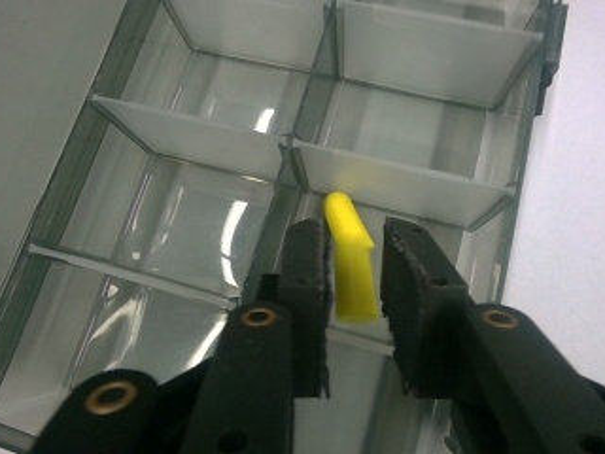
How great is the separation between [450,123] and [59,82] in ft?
0.523

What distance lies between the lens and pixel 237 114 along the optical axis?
0.167 m

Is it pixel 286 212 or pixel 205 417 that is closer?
pixel 205 417

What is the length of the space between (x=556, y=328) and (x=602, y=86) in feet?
0.320

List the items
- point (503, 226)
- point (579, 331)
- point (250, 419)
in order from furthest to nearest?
point (579, 331)
point (503, 226)
point (250, 419)

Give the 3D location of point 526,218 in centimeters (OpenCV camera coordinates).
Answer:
(8.3, -0.3, 14.8)

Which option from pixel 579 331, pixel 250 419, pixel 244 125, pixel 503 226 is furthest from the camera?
pixel 244 125

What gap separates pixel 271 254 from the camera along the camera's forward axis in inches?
4.80

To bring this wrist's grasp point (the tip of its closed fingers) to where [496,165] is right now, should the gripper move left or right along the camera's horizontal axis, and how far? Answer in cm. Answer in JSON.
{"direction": "right", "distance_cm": 5.9}

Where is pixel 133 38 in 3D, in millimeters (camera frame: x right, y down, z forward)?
(-57, -64, 140)

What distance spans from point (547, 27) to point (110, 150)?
6.18 inches

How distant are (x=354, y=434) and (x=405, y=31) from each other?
0.132 m

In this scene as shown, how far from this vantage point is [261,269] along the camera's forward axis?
0.113 metres

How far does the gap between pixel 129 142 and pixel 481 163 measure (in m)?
0.135

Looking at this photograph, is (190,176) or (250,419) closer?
(250,419)

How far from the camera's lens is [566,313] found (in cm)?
13.9

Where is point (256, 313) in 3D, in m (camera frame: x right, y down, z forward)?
(-0.008, 0.015, 0.070)

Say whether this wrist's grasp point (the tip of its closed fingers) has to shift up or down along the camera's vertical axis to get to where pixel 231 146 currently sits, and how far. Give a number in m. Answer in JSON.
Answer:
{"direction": "up", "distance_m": 0.033}

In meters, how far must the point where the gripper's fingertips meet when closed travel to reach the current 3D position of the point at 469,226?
0.054

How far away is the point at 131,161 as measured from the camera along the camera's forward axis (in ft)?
0.537

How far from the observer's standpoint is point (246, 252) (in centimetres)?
15.4

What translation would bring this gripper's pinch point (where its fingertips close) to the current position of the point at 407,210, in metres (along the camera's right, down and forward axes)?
(0.024, -0.013, 0.033)

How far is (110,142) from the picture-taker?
5.86 inches

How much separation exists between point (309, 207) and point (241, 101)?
0.054 meters

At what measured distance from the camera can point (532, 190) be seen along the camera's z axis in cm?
15.0

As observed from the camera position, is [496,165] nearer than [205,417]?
No

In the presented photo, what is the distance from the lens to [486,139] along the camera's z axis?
155 millimetres
